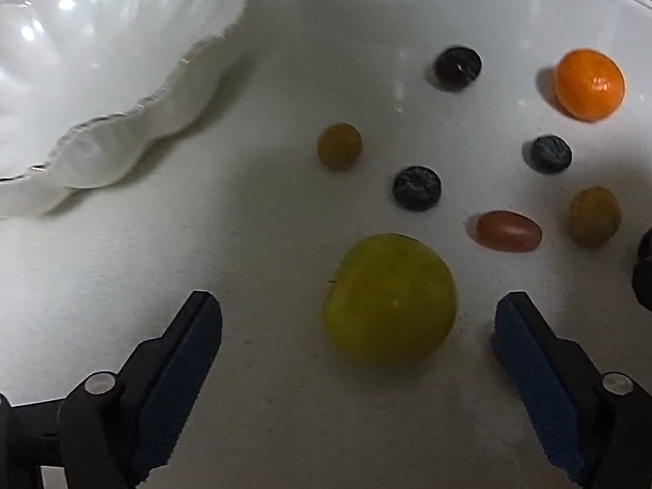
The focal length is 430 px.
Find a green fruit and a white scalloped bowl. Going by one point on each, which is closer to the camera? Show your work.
Green fruit: pixel (391, 300), depth ≈ 13.2 cm
White scalloped bowl: pixel (55, 96), depth ≈ 26.9 cm
Compare the depths: 13.2 < 26.9
Closer: green fruit
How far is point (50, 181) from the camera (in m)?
0.159
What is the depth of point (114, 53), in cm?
29.5
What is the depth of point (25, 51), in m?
0.280
